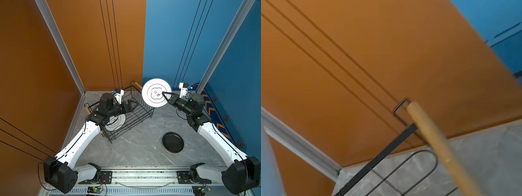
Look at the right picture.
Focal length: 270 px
Operator: Order the surface at (290, 122) and the surface at (365, 80) by distance to the camera: which is closest?
Robot: In the comparison between the surface at (290, 122) and the surface at (365, 80), the closer to the camera is the surface at (365, 80).
Operator: The surface at (308, 72) is how far from the camera? A rough figure will do.
Robot: The z-distance from the camera to the surface at (308, 72) is 63 cm.
Operator: What's the camera's distance to the surface at (390, 19)? A rough figure will do.
Robot: Measured from the camera, the surface at (390, 19) is 50 cm away.
Operator: Is the surface at (291, 41) or is the surface at (307, 179) the farther one from the camera?
Robot: Seen from the camera, of the surface at (291, 41) and the surface at (307, 179) the further one is the surface at (307, 179).
Operator: Estimate the camera's range to the surface at (475, 37). A rough figure will do.
Robot: The depth of the surface at (475, 37) is 50 cm.
